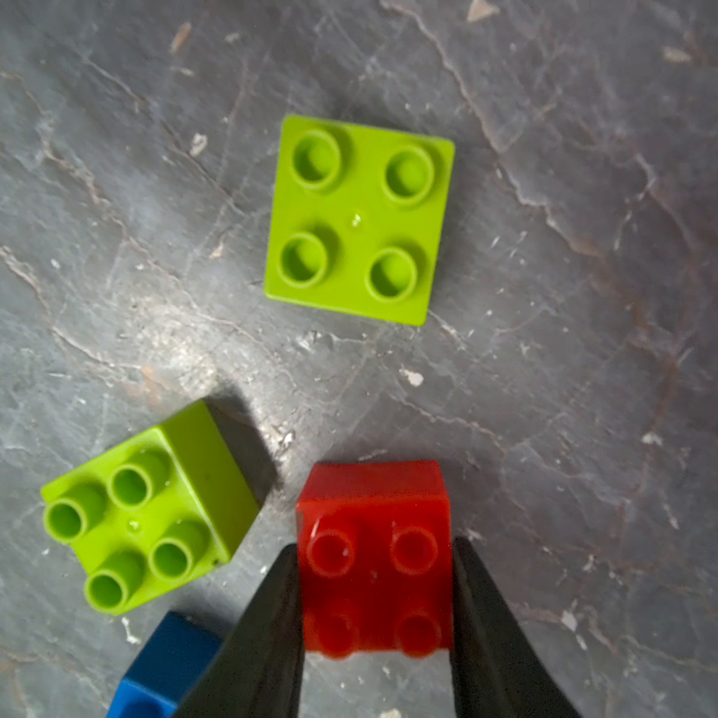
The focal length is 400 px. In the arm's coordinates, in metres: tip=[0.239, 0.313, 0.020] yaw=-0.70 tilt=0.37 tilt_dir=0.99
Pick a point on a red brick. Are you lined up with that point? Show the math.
Red brick: at (373, 497)
Spot straight below the gripper: (375, 579)
Offset right in the picture ~ 0.000 m
Offset up in the picture ~ 0.023 m
Picture right, in the arm's axes = (cos(yaw), sin(yaw)) = (cos(-0.70), sin(-0.70)) = (0.765, -0.644)
Picture up, in the arm's axes = (-sin(yaw), cos(yaw)) = (0.644, 0.765)
Move = offset right * picture right + offset up * picture up = 0.000 * (0.765, -0.644) + 0.023 * (0.644, 0.765) = (0.015, 0.018) m
Target = tip + move = (0.239, 0.313) + (0.015, 0.018) = (0.254, 0.331) m
Length of the move = sqrt(0.015**2 + 0.018**2) = 0.023 m
Lined up (within 0.02 m)? 0.023 >= 0.02, so no
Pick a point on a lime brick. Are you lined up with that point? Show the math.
Lime brick: at (358, 217)
Spot straight below the gripper: (375, 579)
Offset right in the picture ~ -0.003 m
Offset up in the picture ~ 0.076 m
Picture right, in the arm's axes = (cos(yaw), sin(yaw)) = (cos(-0.70), sin(-0.70)) = (0.765, -0.644)
Picture up, in the arm's axes = (-sin(yaw), cos(yaw)) = (0.644, 0.765)
Move = offset right * picture right + offset up * picture up = -0.003 * (0.765, -0.644) + 0.076 * (0.644, 0.765) = (0.047, 0.060) m
Target = tip + move = (0.239, 0.313) + (0.047, 0.060) = (0.286, 0.373) m
Length of the move = sqrt(0.047**2 + 0.060**2) = 0.076 m
Lined up (within 0.02 m)? 0.076 >= 0.02, so no
